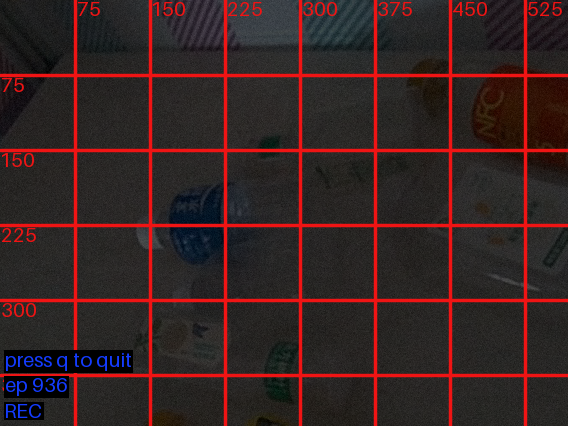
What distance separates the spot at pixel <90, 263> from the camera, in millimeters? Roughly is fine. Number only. 617
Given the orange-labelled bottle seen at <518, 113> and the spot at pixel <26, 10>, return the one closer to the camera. orange-labelled bottle seen at <518, 113>
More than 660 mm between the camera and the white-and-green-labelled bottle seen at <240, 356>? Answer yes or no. No.
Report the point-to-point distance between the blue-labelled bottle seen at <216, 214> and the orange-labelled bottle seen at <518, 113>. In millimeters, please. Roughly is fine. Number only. 225
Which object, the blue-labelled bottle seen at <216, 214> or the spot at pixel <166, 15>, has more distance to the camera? spot at pixel <166, 15>
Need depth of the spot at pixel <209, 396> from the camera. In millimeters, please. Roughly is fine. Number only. 482
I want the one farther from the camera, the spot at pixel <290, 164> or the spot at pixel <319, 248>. spot at pixel <290, 164>
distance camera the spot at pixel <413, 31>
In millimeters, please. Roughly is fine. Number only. 619
